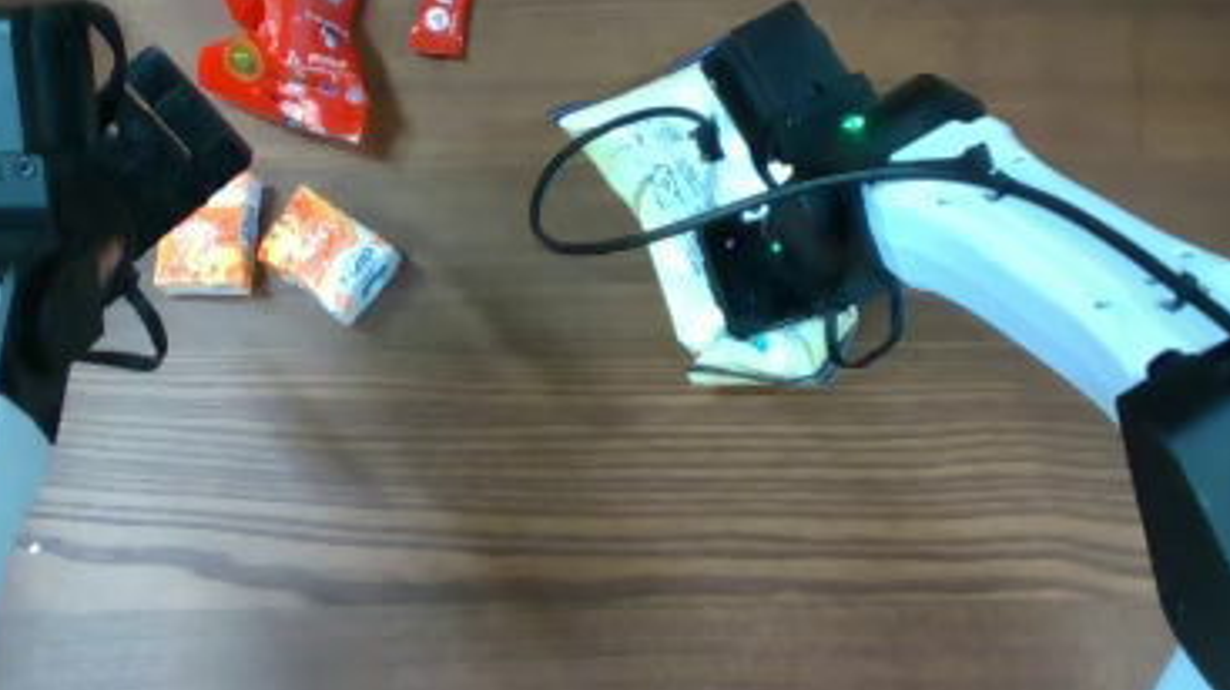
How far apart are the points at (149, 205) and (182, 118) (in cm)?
4.2
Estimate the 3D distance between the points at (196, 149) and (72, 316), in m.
0.179
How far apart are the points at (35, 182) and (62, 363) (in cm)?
6.9
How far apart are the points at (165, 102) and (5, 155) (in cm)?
14.9
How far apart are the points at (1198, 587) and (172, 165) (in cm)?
43.7
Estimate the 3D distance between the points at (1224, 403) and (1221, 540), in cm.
4.1
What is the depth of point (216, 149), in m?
0.681
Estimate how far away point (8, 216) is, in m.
0.533
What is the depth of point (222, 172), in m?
0.684
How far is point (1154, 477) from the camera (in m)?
0.467
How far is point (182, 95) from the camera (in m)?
0.673
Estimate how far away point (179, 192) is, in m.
0.663
